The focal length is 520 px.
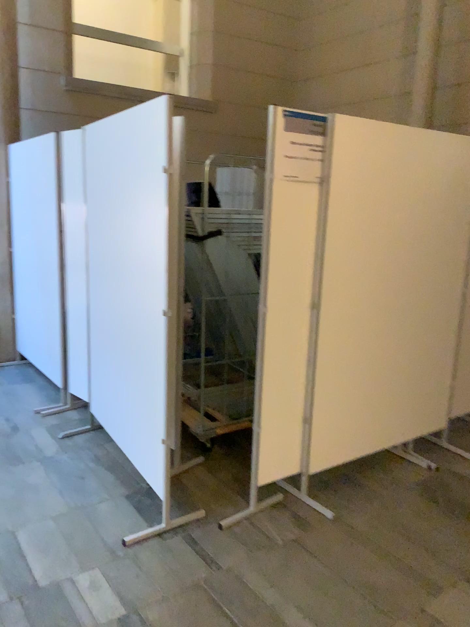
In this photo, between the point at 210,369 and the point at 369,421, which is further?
the point at 210,369

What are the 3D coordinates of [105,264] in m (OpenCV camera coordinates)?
(-0.72, -0.24, 2.91)

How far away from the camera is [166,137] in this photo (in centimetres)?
248

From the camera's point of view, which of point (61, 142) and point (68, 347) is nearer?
point (61, 142)

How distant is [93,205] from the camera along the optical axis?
3062 mm

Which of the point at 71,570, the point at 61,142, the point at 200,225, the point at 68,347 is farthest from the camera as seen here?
the point at 68,347

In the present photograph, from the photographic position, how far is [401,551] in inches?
92.0

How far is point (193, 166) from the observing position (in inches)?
108

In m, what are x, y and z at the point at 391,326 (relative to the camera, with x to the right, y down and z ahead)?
(0.89, 0.11, 2.93)

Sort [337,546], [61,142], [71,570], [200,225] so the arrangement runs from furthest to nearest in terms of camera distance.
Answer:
[61,142] → [200,225] → [337,546] → [71,570]

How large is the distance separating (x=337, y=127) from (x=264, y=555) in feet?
6.48

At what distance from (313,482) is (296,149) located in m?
1.78

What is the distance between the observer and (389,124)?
2658mm

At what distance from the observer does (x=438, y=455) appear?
325 centimetres

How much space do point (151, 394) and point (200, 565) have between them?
2.64 ft

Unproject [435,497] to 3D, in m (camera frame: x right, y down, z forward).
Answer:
(1.08, 1.02, 2.79)

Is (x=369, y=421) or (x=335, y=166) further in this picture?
(x=369, y=421)

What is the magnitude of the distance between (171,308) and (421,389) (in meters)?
1.67

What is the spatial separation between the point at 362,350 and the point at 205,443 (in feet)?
3.72

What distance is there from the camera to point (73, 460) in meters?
3.03

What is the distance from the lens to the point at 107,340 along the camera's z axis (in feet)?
9.87

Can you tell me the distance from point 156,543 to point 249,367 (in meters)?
1.27

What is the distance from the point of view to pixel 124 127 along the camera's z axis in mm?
2471
